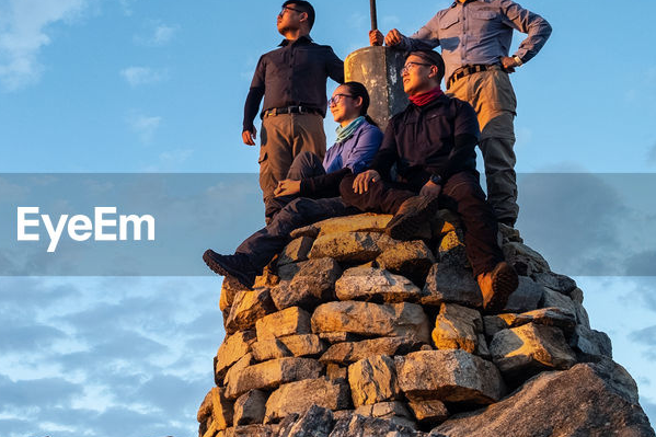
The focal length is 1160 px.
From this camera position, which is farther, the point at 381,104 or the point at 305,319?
the point at 381,104

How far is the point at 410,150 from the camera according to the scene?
11.8 metres

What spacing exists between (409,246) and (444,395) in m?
1.72

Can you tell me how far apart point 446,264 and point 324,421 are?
4943 millimetres

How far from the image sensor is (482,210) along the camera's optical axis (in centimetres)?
1117

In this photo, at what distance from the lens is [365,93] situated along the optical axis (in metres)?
12.8

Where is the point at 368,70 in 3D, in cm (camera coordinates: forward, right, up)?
(1395, 47, 176)

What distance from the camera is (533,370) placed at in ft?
35.5

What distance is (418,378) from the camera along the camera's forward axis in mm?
10468

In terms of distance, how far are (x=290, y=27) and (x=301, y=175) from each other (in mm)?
2031

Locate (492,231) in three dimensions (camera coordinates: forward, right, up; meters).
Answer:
(11.23, 1.54, -0.12)

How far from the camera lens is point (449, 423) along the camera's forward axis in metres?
10.2

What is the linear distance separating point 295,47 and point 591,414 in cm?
594

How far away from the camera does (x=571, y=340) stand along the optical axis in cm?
1152

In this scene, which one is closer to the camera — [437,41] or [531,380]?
[531,380]

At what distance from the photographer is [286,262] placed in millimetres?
12177

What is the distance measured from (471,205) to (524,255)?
151cm

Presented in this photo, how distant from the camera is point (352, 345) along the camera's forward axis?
36.4 feet

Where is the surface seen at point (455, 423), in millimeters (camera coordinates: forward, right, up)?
(10145, 1080, -1760)

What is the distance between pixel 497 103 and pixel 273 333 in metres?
3.46
